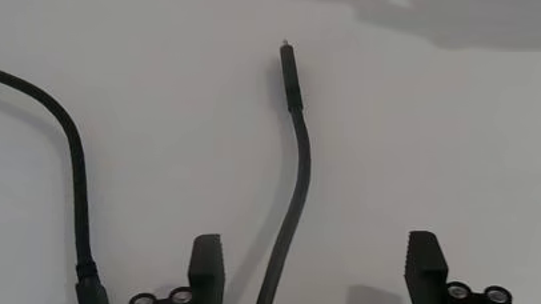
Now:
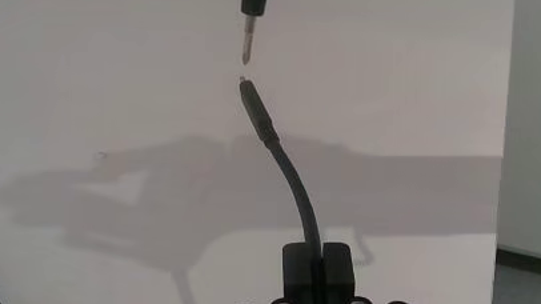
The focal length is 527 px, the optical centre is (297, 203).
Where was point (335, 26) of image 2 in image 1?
out of view
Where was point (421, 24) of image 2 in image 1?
out of view
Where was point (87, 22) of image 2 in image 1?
out of view
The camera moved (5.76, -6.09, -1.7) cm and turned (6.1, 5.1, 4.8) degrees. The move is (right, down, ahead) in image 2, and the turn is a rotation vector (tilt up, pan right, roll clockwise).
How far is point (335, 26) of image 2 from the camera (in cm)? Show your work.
Match in image 1: out of view, so can't triangulate
Depth by eye ≈ 44.4 cm
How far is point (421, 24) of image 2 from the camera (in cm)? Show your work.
Match in image 1: out of view, so can't triangulate
Depth by eye ≈ 45.0 cm
